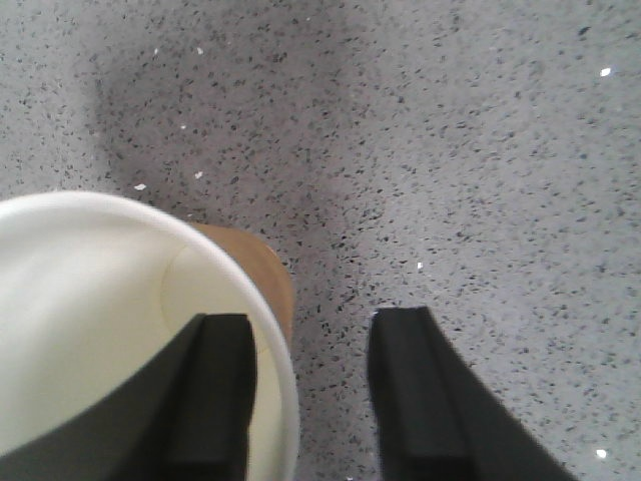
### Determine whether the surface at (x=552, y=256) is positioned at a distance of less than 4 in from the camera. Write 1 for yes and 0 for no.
0

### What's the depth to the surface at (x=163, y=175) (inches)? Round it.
9 in.

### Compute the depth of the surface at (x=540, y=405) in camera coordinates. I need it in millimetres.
220 mm.

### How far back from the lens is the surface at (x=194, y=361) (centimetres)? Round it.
9 cm.

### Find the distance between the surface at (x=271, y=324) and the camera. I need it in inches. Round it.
4 in.

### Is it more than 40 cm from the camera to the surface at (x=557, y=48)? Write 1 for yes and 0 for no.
0

